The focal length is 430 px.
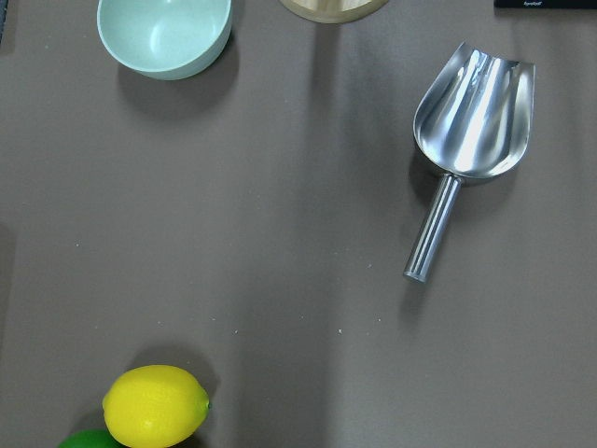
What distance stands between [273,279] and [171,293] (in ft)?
0.338

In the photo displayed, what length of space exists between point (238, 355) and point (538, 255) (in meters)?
0.290

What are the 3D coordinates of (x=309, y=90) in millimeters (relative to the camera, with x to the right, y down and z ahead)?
(10, -136, 442)

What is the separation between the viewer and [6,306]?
0.444 m

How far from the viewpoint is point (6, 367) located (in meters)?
0.433

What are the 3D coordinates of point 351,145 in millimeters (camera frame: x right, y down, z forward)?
(51, -77, 427)

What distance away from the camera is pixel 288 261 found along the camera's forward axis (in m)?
0.415

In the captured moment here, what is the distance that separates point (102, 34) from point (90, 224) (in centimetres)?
18.9

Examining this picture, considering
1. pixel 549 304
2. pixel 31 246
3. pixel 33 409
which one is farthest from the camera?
pixel 31 246

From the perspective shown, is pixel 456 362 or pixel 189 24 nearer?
pixel 456 362

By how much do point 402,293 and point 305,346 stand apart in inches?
4.03

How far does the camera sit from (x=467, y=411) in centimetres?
37.4

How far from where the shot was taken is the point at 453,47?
16.95 inches

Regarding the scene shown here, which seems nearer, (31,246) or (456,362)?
(456,362)

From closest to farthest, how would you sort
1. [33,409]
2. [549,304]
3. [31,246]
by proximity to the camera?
[549,304] < [33,409] < [31,246]

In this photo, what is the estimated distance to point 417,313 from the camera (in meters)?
0.393

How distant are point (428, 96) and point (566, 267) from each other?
196 millimetres

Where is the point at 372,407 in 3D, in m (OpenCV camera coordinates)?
(0.065, 0.165, 0.384)

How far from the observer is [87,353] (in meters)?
0.425

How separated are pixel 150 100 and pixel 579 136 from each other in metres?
0.428

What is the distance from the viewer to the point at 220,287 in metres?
0.419

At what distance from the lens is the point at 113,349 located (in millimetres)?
422
